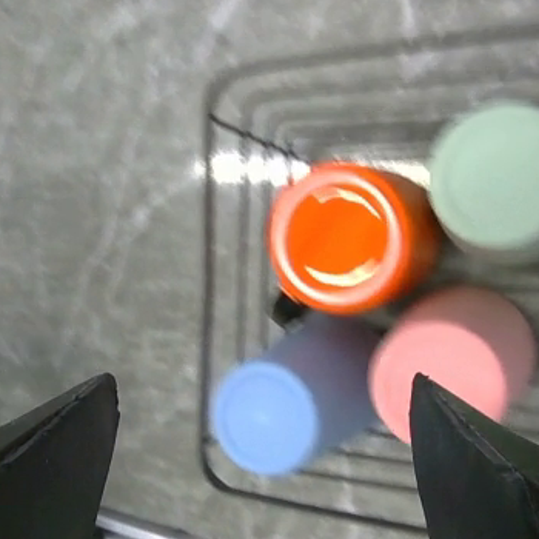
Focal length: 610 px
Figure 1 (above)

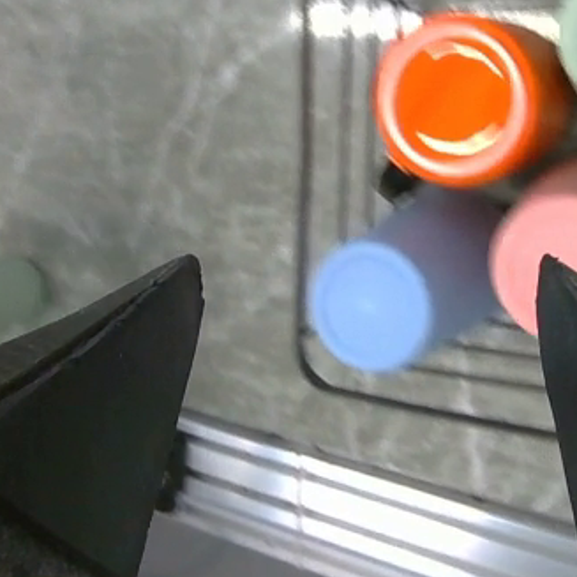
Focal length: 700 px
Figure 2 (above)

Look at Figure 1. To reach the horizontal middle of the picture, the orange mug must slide left.
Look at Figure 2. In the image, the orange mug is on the right.
